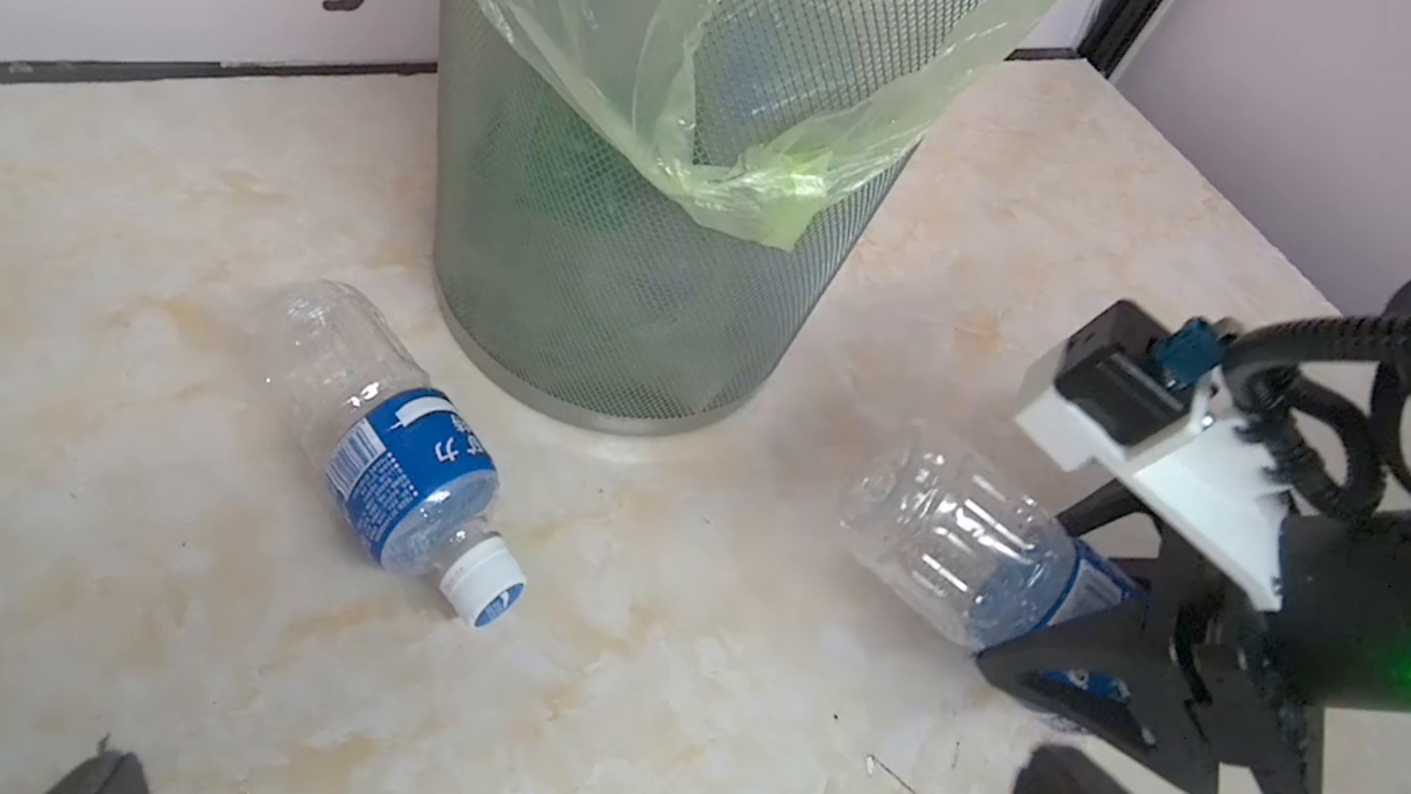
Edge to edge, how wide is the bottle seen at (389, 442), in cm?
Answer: Just about 5.9 centimeters.
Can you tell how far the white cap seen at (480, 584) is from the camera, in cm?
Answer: Estimated at 36.5 centimeters.
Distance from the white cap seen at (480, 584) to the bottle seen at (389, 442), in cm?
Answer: About 6.5 centimeters, straight-line.
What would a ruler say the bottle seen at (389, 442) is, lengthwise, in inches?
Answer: Around 6.7 inches, longest side.
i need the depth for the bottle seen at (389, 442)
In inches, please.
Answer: It's about 14.8 inches away.
